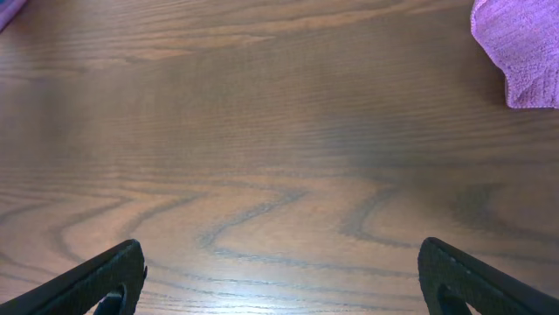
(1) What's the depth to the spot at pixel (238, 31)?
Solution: 13.4 inches, roughly.
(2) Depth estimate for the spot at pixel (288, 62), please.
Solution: Around 12.2 inches.
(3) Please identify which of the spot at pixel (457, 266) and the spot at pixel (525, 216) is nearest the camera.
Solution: It looks like the spot at pixel (457, 266) is nearer.
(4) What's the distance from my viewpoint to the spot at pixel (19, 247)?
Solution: About 13.0 inches.
